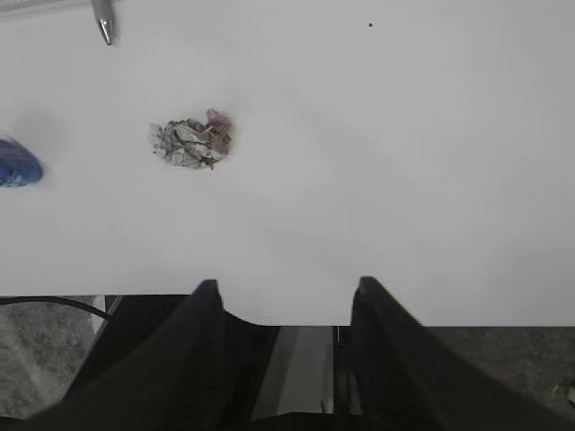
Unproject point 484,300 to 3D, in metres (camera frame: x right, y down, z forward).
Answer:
(0.134, 0.070, 0.304)

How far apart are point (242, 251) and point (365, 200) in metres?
0.096

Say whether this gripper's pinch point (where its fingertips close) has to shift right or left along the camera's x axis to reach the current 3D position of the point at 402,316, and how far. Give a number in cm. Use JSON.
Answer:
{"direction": "right", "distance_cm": 2.5}

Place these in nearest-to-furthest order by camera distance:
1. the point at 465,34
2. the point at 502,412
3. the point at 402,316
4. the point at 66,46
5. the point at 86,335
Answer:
1. the point at 502,412
2. the point at 402,316
3. the point at 465,34
4. the point at 66,46
5. the point at 86,335

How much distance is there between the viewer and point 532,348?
3.308 ft

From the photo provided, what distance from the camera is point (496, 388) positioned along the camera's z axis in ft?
0.229

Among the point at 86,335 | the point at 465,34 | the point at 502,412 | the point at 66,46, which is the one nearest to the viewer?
the point at 502,412

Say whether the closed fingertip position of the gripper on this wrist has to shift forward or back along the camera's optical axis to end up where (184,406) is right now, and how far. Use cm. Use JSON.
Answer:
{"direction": "back", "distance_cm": 4.2}

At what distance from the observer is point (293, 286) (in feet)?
1.051

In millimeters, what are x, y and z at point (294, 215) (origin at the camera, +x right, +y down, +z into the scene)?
(3, 12, 314)

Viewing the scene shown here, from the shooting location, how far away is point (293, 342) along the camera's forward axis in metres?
0.822

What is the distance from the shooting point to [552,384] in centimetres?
101.5

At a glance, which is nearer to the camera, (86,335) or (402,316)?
(402,316)

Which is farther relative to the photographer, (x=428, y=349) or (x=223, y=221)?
(x=223, y=221)

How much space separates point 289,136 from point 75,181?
165 millimetres

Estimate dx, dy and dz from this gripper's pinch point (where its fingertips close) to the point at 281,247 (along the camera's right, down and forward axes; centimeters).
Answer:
(-0.4, 1.0, 19.7)

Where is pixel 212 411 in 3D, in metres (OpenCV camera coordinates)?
(-0.018, 0.051, 0.106)

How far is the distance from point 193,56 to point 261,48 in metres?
0.049

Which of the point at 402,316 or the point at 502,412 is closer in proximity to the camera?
the point at 502,412

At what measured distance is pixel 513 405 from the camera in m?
0.064

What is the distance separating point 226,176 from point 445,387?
0.261 meters

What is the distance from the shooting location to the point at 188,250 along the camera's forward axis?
0.328 m

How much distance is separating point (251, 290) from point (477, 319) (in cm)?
16.0

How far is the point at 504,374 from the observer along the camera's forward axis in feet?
3.384

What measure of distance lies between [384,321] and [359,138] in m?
0.223

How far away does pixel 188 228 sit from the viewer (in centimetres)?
32.6

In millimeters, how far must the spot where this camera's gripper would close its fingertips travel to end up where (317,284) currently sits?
201
